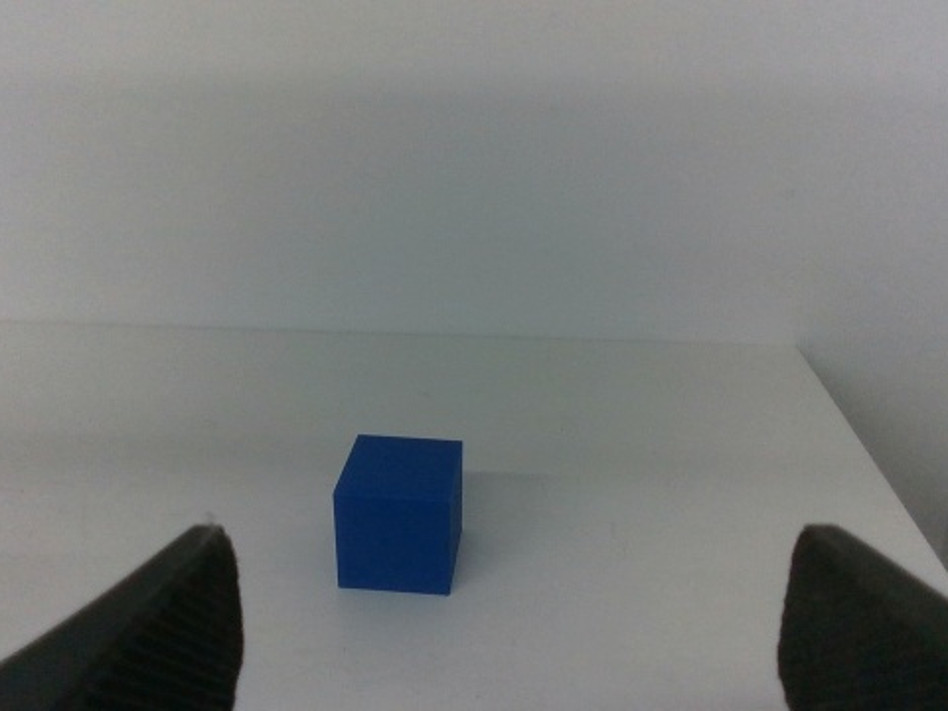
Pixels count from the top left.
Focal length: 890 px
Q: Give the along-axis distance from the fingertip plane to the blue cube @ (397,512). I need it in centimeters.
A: around 22.9 centimeters
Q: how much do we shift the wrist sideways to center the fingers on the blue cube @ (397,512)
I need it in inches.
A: left: 1.4 inches
